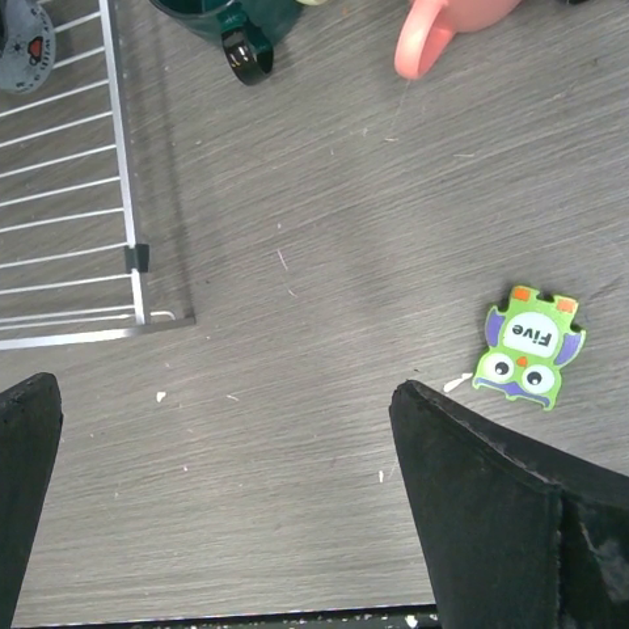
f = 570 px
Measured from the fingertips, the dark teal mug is 27.5 cm away.
